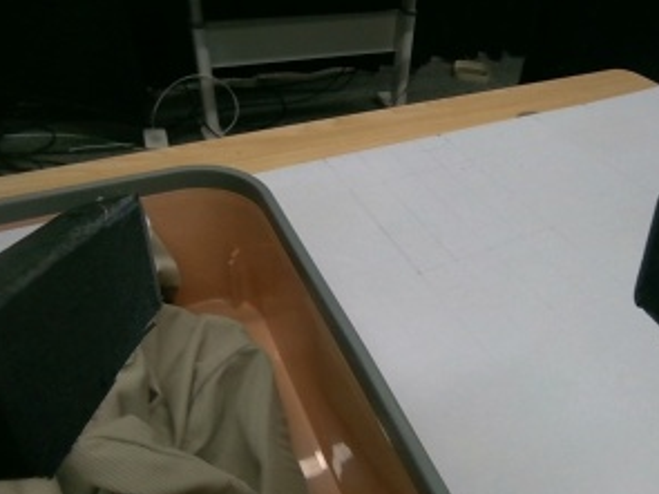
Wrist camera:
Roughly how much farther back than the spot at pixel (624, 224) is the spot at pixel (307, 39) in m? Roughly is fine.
Approximately 1.23 m.
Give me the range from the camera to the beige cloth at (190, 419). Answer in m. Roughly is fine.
Approximately 0.21 m.
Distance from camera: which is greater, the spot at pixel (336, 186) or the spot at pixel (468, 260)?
The spot at pixel (336, 186).
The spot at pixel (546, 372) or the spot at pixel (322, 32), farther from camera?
The spot at pixel (322, 32).
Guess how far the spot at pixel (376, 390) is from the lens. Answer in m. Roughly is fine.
Approximately 0.15 m.
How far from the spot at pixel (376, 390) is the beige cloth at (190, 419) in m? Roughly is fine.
Approximately 0.10 m.
